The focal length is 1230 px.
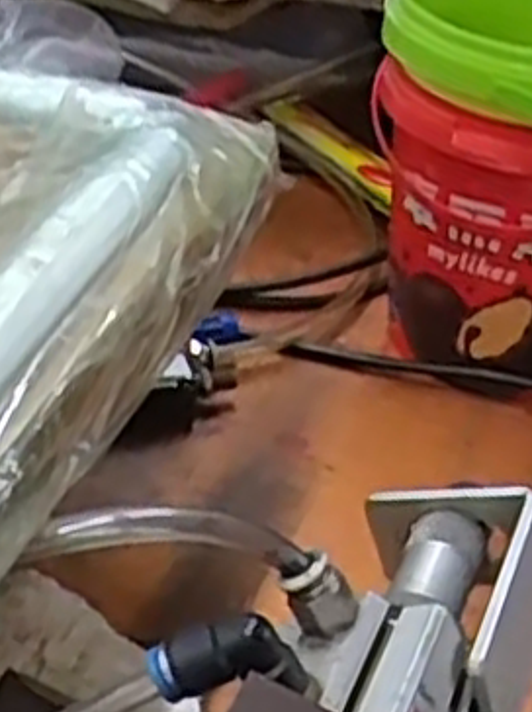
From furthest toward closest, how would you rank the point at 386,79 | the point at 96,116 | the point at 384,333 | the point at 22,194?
the point at 384,333, the point at 386,79, the point at 96,116, the point at 22,194

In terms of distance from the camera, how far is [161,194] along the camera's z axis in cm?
37.4

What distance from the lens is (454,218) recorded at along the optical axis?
509mm

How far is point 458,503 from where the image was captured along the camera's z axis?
0.369 meters

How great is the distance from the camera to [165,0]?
2.331ft

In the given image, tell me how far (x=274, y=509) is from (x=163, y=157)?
6.36 inches

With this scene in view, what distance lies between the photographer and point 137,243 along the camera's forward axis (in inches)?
13.92

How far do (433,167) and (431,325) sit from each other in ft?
0.246

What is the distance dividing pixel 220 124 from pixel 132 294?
4.56 inches

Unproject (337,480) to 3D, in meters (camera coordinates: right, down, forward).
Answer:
(0.029, 0.050, 0.495)

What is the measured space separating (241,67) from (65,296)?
0.469m

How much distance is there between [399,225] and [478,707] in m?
0.290

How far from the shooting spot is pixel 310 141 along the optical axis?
73.4 cm

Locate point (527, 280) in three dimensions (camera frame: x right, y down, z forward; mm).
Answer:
(108, -31, 513)

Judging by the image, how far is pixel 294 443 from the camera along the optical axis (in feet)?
1.703

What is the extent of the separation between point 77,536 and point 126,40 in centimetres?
52.1

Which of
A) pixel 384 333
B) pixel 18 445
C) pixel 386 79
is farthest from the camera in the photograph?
pixel 384 333

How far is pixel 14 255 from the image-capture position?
0.331 m

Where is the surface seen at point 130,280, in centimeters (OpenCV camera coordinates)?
(-3.5, -1.9, 33.7)

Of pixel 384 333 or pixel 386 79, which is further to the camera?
pixel 384 333

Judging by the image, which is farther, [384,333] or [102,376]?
[384,333]

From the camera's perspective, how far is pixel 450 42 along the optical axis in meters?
0.476

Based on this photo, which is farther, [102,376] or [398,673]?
[102,376]
